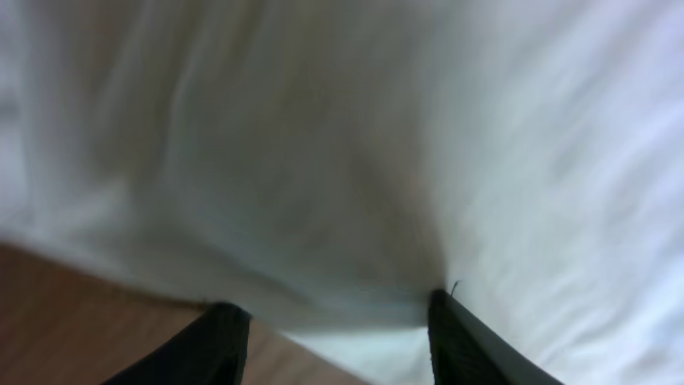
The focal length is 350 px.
The spot at pixel (137, 62) vs the spot at pixel (128, 323), which is nearer the lens? Reply in plain English.
Pretty sure it's the spot at pixel (137, 62).
What is the direct line distance between the spot at pixel (66, 218) and the spot at pixel (673, 204)? Report lengths in centimeters. Reply in plain English.
The distance is about 15.6 centimeters.
the depth at the spot at pixel (482, 131)? Report lengths in centimeters. Reply in plain English.
It's roughly 8.1 centimeters from the lens.
please estimate depth for the spot at pixel (673, 204)
Report lengths in centimeters. Reply in plain English.
Maybe 9.0 centimeters.
Checking: how far is the spot at pixel (502, 214) from my camera right now? Report lengths in centimeters. Reply in plain English.
Roughly 8.9 centimeters from the viewpoint.
